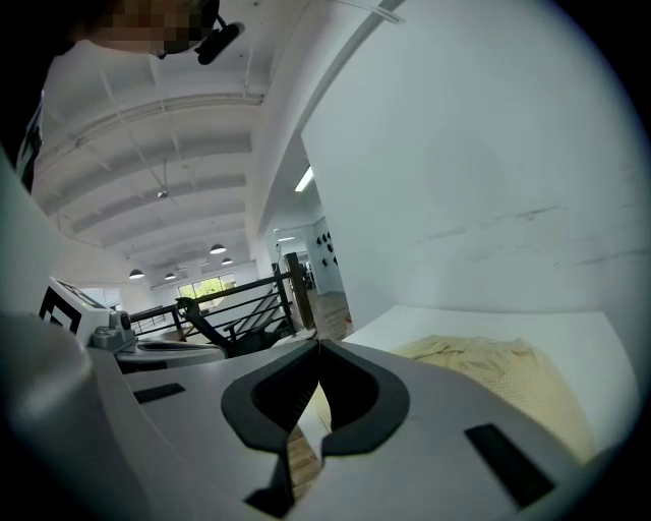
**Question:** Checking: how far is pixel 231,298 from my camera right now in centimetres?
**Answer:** Roughly 217 cm.

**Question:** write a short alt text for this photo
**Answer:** a fisheye view from a gripper with black jaws, showing a yellowish cloth by a white wall and a big white room with a railing behind.

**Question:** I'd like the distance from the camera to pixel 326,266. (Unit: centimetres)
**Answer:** Maybe 518 cm.

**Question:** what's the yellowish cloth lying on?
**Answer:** a white surface

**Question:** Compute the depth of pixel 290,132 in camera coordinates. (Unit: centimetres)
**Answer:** About 105 cm from the camera.

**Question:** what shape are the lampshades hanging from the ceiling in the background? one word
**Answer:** dome

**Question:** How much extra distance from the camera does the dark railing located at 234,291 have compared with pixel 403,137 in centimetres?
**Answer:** 138 cm farther.

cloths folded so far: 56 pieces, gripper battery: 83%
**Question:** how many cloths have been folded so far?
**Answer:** 56 pieces have been folded so far.

